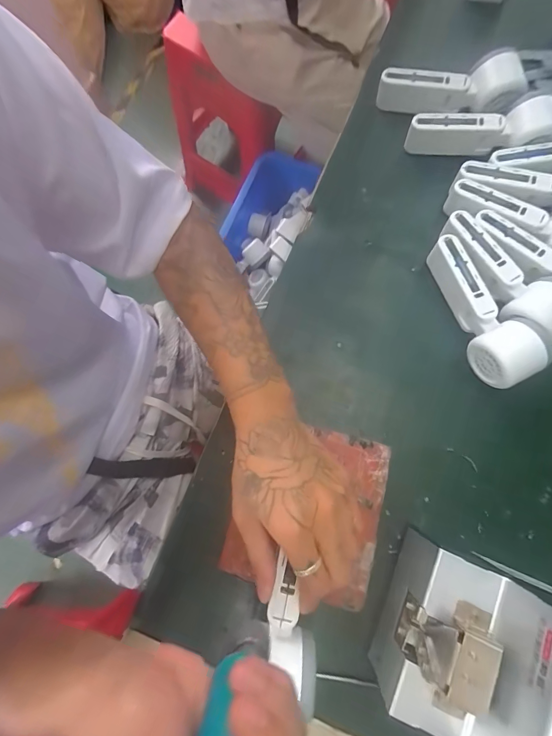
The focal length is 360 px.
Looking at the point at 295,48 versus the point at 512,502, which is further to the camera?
the point at 295,48

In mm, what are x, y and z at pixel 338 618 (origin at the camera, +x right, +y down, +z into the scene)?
(61, 245, 352)

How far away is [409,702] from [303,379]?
27.5 centimetres

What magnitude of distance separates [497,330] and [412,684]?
1.019ft

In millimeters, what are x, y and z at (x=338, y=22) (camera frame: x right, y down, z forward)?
(135, -749, 771)

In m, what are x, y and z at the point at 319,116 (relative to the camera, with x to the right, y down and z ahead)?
(0.099, -0.571, 0.808)

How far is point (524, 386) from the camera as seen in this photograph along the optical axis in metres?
0.384

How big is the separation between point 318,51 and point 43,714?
39.24 inches

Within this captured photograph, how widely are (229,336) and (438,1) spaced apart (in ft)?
2.099

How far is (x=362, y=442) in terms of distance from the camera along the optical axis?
0.338m

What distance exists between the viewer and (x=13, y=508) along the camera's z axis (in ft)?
1.118

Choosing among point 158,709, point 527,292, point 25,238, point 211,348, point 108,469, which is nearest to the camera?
point 158,709

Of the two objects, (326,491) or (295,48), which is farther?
(295,48)

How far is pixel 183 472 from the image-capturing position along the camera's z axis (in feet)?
1.758

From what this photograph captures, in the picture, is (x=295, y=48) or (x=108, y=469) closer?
(x=108, y=469)

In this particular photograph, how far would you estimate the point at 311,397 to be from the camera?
0.396 metres

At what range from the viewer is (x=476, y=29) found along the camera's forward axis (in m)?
0.558

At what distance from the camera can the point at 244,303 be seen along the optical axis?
33.8 cm

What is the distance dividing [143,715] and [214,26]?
1.027 m

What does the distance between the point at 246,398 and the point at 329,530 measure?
119 millimetres

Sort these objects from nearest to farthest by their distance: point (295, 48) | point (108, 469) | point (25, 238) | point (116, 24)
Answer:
1. point (25, 238)
2. point (108, 469)
3. point (295, 48)
4. point (116, 24)

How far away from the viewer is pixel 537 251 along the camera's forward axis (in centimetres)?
37.1

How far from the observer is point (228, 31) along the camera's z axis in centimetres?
70.8
